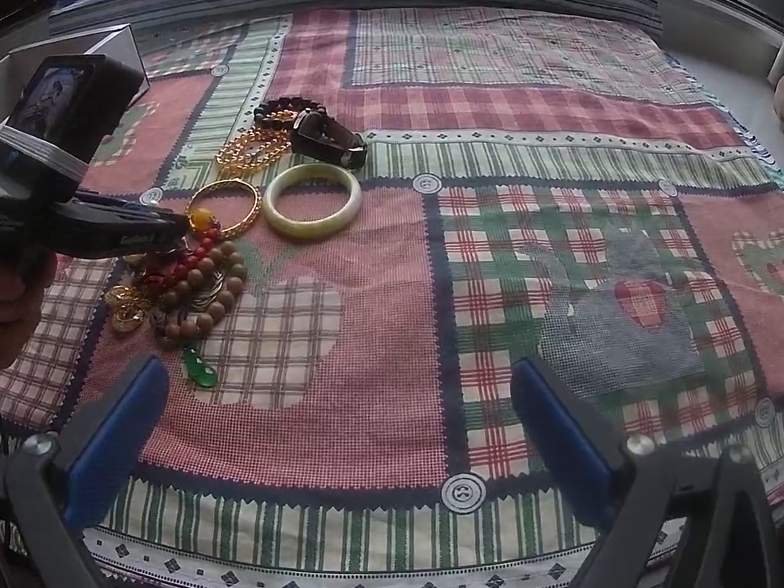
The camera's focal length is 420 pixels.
<question>The gripper is over the dark watch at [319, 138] and must go to the green pendant. Which way across the image should it move, left or right?</question>
<answer>left</answer>
<question>Would the left-right distance between the green pendant and the dark watch start shrinking if the green pendant rolled toward the right of the picture?</question>
<answer>yes</answer>
<question>With +z pointing forward from the camera, does the green pendant have the lesser z coordinate compared with the dark watch?</question>
<answer>yes</answer>
<question>By the rule that equal-sized things look smaller with distance, which of two equal-sized objects at these positions would seem smallest, the dark watch or the green pendant?</question>
<answer>the dark watch</answer>
